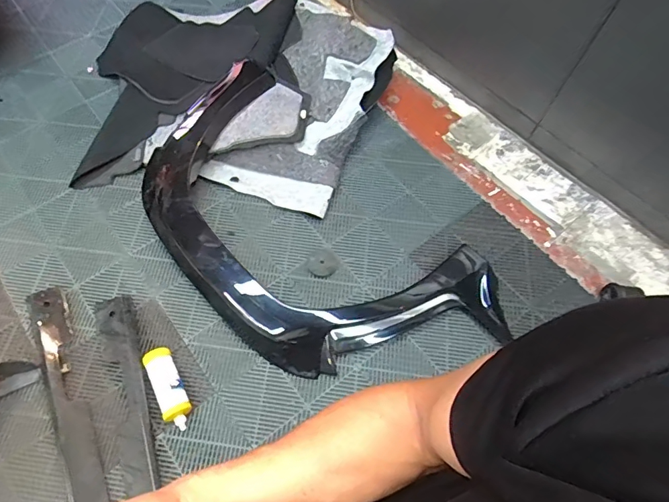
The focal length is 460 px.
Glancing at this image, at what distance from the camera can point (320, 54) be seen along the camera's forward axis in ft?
5.55

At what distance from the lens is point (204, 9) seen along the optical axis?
201.5 cm

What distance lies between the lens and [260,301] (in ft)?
4.53

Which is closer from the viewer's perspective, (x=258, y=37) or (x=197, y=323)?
(x=197, y=323)

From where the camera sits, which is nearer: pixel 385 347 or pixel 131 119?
pixel 385 347

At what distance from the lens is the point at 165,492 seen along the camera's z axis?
35.9 cm

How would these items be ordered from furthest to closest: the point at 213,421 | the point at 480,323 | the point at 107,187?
the point at 107,187, the point at 480,323, the point at 213,421

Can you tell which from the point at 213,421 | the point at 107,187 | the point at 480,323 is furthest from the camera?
the point at 107,187

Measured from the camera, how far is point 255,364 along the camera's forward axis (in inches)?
53.31

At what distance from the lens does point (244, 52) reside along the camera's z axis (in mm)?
1705

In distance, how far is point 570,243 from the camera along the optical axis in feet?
5.28

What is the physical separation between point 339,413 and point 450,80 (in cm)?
169.4

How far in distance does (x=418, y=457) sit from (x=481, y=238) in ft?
4.21

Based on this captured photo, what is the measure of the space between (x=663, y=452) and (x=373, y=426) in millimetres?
240

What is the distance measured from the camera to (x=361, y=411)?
39.9 cm

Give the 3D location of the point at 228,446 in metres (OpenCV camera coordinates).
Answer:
(-0.298, 0.549, 1.273)

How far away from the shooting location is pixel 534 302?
4.872ft

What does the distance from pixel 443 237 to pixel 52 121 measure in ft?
4.98

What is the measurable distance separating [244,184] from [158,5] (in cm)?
106.7

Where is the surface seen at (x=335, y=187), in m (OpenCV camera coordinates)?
(0.000, -0.224, 1.633)

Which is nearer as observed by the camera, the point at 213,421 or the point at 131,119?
the point at 213,421

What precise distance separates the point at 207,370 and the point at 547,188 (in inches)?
51.59

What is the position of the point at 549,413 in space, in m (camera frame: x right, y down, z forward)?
(0.095, 0.072, 0.212)
